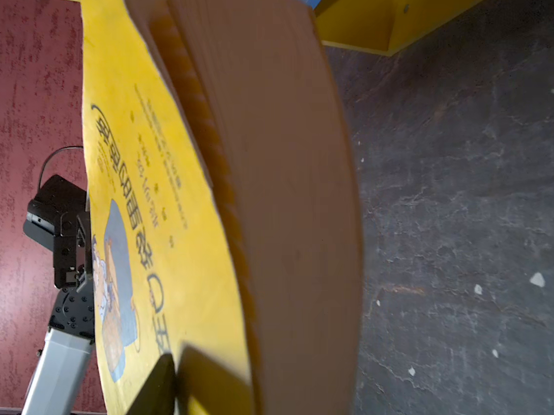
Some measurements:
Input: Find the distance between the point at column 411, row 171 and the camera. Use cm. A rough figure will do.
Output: 39 cm
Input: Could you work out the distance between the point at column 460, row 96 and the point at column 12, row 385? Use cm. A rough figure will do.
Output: 96 cm
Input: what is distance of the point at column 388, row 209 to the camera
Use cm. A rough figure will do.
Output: 43 cm
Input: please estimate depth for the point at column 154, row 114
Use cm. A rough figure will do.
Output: 8 cm
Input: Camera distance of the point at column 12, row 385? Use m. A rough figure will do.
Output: 0.68 m
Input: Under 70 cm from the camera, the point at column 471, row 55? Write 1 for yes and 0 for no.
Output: 1
